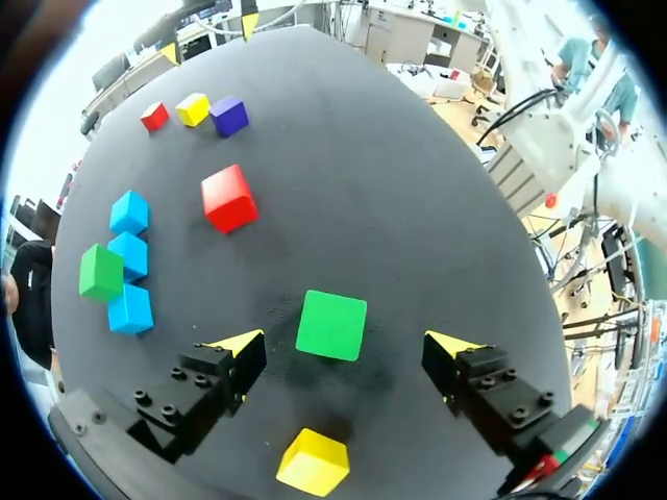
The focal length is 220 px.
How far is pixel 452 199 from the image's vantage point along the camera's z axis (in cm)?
16.2

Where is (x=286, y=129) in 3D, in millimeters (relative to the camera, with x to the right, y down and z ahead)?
(-55, -119, 179)

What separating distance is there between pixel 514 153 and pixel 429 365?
491 mm

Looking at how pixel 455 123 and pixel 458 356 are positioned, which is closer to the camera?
pixel 458 356

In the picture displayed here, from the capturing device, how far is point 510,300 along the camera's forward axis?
0.136 m

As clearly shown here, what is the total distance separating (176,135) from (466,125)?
6.305 ft

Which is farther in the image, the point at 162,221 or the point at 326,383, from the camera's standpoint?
the point at 162,221

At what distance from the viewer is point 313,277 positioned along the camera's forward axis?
136 mm

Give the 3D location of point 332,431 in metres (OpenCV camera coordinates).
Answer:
(-0.007, 0.111, 0.104)

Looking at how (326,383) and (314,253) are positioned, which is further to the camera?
(314,253)

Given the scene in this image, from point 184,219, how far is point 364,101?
8.53 inches

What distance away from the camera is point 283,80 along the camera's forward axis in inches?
8.50

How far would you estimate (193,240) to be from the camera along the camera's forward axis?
139 millimetres

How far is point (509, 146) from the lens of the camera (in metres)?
0.335

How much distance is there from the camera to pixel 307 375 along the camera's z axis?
4.58 inches

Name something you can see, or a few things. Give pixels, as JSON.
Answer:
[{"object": "yellow cube", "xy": [313, 461]}]

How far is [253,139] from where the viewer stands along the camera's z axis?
0.174 meters

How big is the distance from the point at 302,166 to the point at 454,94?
7.216 feet
